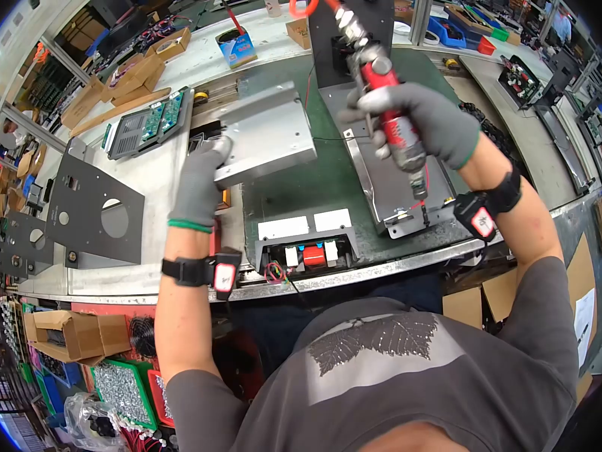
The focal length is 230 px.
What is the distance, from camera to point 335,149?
44.7 cm

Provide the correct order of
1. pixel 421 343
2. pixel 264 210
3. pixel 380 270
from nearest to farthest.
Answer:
pixel 421 343 < pixel 380 270 < pixel 264 210

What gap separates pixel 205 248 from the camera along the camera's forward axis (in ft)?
0.922

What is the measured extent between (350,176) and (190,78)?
63.8 centimetres

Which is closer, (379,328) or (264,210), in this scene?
(379,328)

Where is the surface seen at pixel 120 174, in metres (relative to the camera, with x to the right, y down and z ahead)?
(-0.554, -0.159, 0.540)

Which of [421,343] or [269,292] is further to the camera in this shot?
[269,292]

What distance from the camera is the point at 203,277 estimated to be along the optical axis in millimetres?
270

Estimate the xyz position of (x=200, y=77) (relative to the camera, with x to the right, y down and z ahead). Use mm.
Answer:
(-327, -490, 592)

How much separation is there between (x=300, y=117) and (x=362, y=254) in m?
0.248

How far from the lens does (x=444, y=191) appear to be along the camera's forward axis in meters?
0.386

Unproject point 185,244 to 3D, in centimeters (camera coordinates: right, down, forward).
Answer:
(-13.9, 2.2, 25.3)

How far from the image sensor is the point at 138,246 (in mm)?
458

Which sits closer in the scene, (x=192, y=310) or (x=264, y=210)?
(x=192, y=310)

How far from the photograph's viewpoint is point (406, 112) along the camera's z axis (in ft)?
0.657

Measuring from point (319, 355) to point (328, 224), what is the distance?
0.546 ft

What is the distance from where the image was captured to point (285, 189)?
441mm

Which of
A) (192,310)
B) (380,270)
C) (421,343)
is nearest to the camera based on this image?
(421,343)

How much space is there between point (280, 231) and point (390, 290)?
1.246 ft

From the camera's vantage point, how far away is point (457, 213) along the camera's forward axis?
21.6cm

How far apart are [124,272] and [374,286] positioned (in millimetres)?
638

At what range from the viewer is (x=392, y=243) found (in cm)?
39.3

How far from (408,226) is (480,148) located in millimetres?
171
